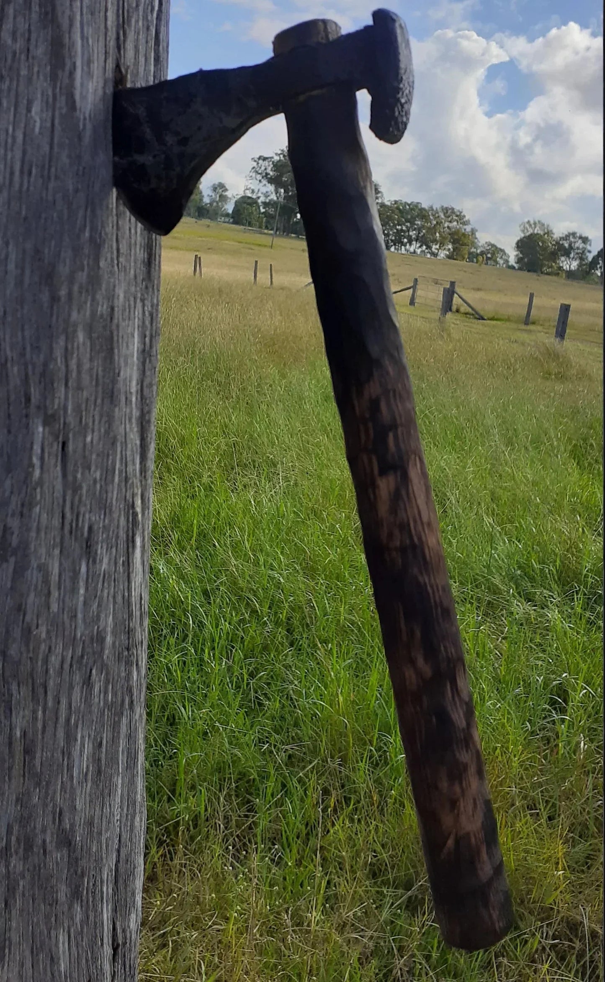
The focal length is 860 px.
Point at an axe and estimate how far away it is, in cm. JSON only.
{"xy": [361, 395], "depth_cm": 39.1}
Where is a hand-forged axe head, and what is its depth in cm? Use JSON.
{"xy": [242, 101], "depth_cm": 38.5}
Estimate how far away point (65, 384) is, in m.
0.392
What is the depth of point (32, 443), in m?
0.387
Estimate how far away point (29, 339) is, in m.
0.379
